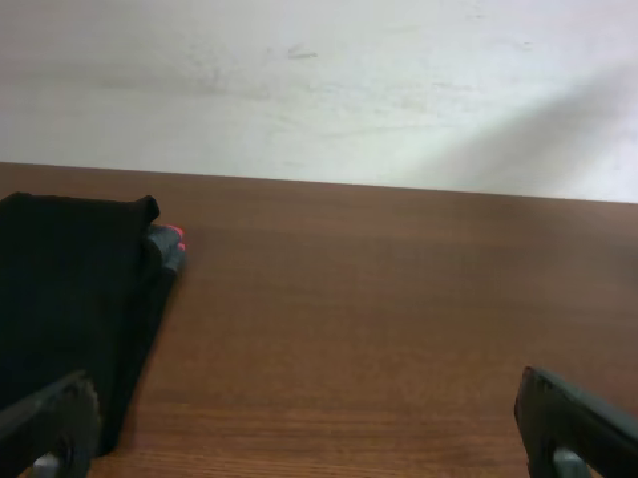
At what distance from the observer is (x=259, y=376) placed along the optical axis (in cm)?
31.3

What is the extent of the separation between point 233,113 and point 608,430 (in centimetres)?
57.5

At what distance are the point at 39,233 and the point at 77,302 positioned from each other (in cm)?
10.4

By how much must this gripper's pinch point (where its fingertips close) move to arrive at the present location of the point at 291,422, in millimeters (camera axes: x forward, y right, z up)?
(185, -15, -86)

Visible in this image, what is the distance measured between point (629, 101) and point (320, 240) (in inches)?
17.49

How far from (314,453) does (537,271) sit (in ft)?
1.049

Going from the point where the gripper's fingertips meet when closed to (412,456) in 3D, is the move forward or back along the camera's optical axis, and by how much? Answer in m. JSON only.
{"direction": "forward", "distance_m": 0.171}

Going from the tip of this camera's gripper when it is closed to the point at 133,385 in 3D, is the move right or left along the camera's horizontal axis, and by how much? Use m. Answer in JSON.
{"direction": "left", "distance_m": 0.125}

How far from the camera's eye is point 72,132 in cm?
60.0

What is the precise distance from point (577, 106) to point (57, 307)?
0.628 metres

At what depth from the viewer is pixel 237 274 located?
1.380ft

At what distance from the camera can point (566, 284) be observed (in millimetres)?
439

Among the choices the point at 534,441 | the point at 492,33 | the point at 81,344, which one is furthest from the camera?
the point at 492,33

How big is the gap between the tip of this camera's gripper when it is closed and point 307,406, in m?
0.213

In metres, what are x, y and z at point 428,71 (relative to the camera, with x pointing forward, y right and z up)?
(0.549, 0.139, 0.213)

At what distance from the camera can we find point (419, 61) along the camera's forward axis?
0.543m

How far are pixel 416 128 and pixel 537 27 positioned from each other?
0.594 ft

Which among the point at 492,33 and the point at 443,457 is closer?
the point at 443,457

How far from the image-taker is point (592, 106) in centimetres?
56.4

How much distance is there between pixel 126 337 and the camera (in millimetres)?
317

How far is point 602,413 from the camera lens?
0.234 feet

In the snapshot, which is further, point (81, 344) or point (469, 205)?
point (469, 205)

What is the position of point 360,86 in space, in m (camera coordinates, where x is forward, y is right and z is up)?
(0.560, 0.054, 0.197)

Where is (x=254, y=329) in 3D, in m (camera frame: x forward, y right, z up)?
(0.355, -0.053, -0.075)

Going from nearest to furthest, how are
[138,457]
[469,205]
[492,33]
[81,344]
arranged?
[138,457] < [81,344] < [492,33] < [469,205]

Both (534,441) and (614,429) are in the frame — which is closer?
(614,429)

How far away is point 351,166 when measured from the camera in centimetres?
61.4
